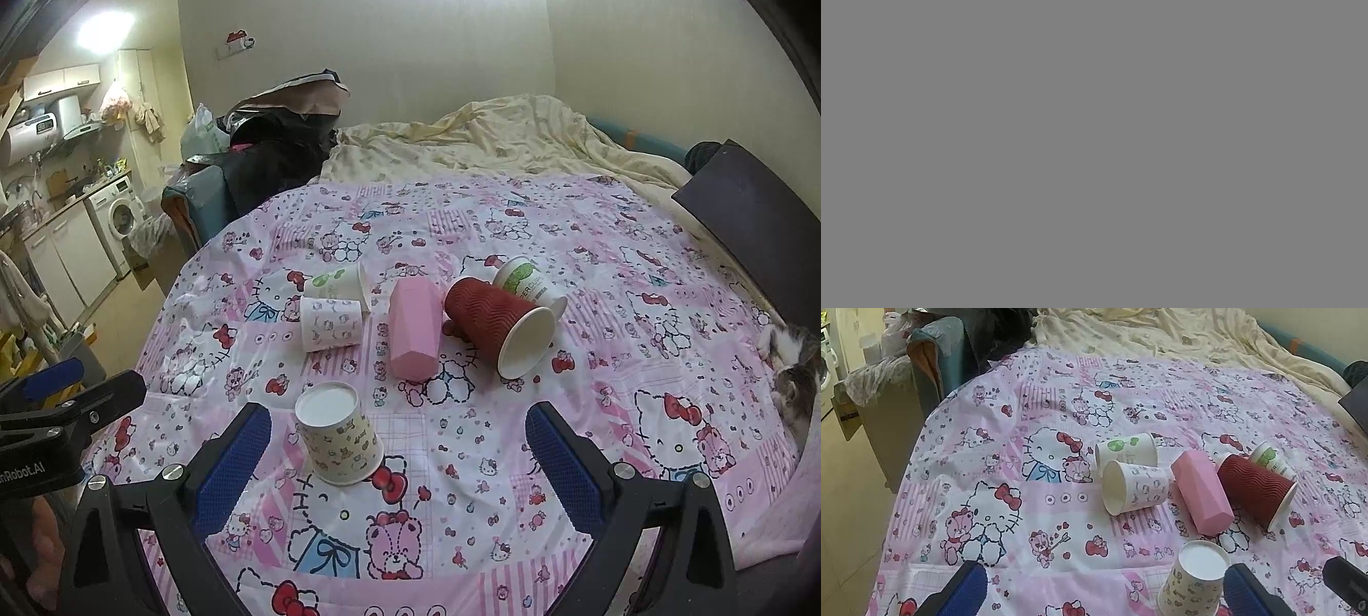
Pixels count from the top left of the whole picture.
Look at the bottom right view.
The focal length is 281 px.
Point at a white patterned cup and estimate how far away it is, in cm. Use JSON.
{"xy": [1134, 488], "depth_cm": 33.8}
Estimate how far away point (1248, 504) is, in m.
0.375
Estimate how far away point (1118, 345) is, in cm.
102.9
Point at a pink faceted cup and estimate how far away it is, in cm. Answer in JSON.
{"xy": [1200, 492], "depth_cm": 35.9}
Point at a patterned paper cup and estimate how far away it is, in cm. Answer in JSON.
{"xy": [1193, 588], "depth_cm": 23.2}
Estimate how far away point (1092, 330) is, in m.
1.156
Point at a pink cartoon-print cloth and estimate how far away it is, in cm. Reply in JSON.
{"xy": [1057, 537], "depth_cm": 33.2}
